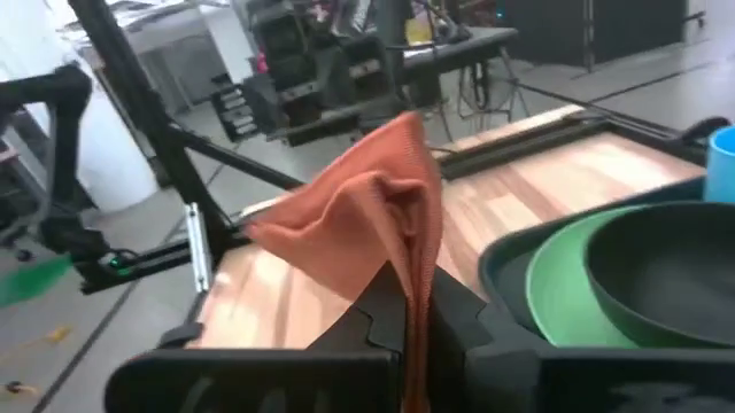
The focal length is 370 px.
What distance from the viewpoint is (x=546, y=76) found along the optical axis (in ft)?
13.46

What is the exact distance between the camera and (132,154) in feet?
12.11

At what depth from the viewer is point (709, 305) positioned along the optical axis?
300mm

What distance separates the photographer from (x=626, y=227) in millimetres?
322

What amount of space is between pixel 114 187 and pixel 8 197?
88.4 centimetres

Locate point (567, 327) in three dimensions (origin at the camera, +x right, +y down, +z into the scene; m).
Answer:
(0.174, 0.105, 0.325)

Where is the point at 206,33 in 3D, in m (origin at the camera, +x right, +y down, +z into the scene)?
(-1.792, -1.906, 4.057)

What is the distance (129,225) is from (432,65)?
11.628 ft

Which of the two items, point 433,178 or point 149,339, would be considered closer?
point 433,178

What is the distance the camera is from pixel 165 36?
4043 millimetres

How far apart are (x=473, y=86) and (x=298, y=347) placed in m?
1.40

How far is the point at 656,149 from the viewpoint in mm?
567

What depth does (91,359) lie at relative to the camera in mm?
1960

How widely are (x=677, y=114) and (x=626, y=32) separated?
1.57 meters

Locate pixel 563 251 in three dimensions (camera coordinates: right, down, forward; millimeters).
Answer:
(202, 46, 387)

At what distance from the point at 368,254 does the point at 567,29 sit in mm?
4585

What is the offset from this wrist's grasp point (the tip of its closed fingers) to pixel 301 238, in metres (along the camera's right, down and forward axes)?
(-0.035, -0.007, 0.027)

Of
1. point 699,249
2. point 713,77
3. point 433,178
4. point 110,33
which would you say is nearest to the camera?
point 433,178

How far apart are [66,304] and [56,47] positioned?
2146 millimetres

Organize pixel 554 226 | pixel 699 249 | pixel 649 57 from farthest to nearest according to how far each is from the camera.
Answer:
pixel 649 57 > pixel 554 226 > pixel 699 249

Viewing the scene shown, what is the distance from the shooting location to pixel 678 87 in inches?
112.28

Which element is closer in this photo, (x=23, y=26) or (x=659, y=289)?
(x=659, y=289)

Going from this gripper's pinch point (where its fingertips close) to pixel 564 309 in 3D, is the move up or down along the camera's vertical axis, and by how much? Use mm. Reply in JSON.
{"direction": "down", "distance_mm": 76}

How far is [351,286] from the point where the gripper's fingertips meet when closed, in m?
0.03

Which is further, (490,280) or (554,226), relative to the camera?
(554,226)

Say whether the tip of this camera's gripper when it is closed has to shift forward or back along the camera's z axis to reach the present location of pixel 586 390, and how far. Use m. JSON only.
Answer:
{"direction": "back", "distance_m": 0.073}

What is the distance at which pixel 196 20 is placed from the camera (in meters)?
4.00
